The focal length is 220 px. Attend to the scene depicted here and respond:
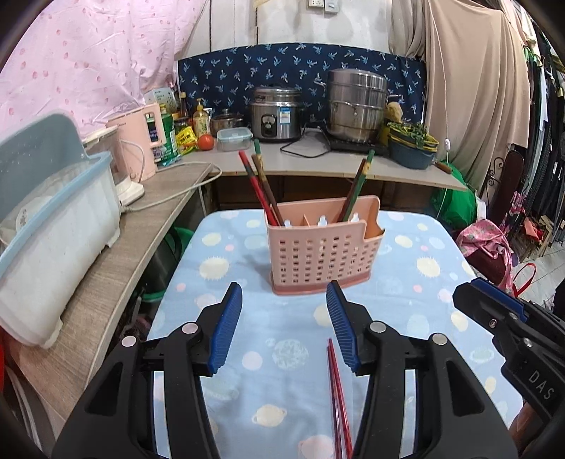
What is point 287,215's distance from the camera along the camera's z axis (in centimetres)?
34.1

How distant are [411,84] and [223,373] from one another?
4.707 ft

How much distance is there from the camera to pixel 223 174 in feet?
2.325

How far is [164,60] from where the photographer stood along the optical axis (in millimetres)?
737

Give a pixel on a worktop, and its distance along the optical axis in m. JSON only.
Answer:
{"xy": [311, 159], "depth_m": 0.787}

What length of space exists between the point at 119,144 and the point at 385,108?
102.6cm

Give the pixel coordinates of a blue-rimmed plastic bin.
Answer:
(53, 226)

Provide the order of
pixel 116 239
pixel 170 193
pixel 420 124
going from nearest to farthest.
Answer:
pixel 116 239 < pixel 170 193 < pixel 420 124

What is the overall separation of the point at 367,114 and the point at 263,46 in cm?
68.0

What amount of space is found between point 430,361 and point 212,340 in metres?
0.082

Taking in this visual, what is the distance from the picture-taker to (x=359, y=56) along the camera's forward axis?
2.803 ft

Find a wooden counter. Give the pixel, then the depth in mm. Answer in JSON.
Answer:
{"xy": [117, 254], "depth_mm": 343}

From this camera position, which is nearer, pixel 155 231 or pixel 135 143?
pixel 155 231

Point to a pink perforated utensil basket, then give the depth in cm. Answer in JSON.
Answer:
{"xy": [323, 251], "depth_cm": 31.2}

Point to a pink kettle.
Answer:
[141, 141]

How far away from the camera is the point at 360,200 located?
0.344 m

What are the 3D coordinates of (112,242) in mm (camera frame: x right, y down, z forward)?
(-368, 29, 361)

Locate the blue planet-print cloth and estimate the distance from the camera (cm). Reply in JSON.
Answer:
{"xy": [247, 318], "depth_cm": 32.9}

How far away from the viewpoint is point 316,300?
1.165ft

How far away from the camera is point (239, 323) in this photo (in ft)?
1.054

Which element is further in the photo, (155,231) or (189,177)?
(189,177)

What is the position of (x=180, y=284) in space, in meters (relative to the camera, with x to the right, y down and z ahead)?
(-0.199, 0.107, 0.380)

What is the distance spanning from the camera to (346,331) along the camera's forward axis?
0.083 metres
